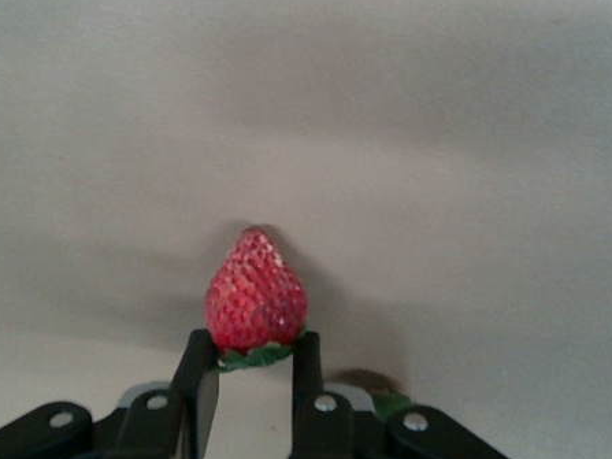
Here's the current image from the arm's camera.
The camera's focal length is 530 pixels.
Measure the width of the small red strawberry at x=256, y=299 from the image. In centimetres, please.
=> About 2.8 cm
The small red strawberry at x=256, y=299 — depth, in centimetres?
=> About 14.5 cm
